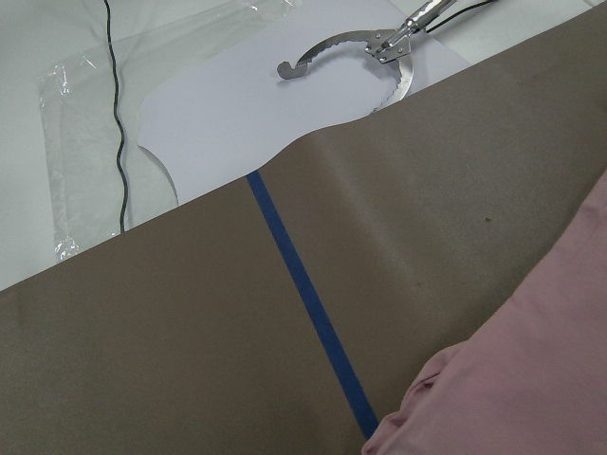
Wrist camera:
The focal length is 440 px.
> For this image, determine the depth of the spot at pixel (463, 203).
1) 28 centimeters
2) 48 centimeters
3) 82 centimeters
1)
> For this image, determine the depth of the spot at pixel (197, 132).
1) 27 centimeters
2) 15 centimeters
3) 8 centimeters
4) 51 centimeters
4)
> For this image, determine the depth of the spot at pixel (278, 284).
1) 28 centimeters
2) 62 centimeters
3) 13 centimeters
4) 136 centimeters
1)
